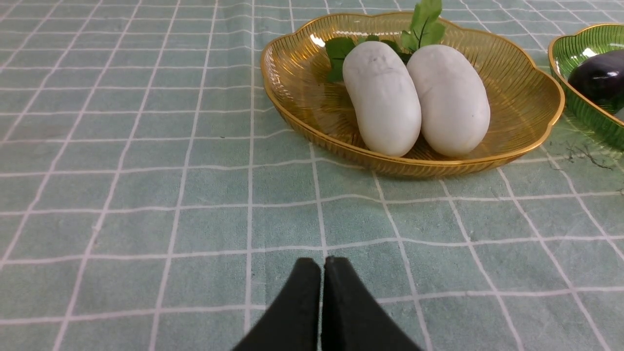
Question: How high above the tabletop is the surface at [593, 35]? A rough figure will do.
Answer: 34 mm.

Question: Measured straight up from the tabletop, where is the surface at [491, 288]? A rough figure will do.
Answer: 0 mm.

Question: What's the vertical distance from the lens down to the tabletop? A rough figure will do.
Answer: 215 mm.

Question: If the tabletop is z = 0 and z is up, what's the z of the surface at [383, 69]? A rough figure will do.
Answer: 57 mm.

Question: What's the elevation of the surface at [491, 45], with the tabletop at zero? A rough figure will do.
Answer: 33 mm.

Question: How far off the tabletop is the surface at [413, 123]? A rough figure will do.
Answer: 39 mm.

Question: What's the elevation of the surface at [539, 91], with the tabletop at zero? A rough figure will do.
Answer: 27 mm.

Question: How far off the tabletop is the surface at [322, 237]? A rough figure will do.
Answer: 0 mm.

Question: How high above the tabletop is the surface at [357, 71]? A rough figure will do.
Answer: 47 mm.

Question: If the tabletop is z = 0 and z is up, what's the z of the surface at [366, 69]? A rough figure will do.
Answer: 53 mm.

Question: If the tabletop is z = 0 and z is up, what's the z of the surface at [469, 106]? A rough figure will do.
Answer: 48 mm.

